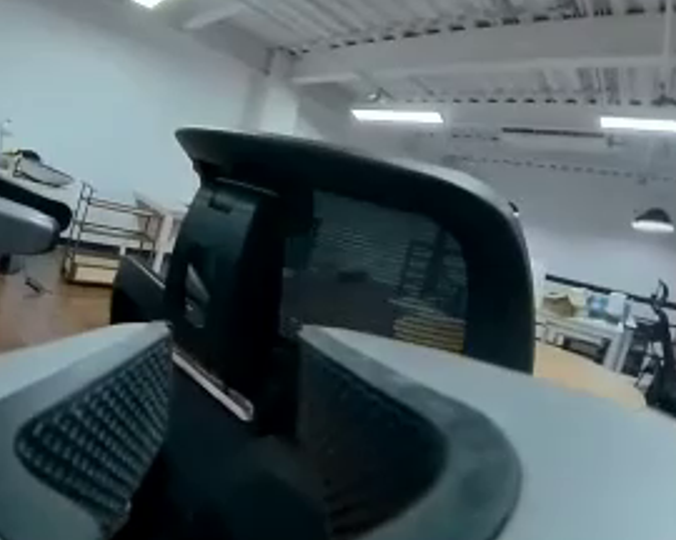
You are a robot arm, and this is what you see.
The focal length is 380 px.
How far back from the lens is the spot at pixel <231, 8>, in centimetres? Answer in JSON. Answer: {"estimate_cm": 268.0}
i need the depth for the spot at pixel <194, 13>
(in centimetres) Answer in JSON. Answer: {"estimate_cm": 295.0}
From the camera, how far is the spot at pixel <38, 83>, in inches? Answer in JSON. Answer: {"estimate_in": 94.7}
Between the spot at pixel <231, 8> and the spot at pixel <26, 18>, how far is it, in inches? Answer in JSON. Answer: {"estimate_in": 77.0}
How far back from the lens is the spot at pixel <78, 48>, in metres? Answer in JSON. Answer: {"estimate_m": 2.516}
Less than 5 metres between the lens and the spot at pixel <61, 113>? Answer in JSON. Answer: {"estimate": true}
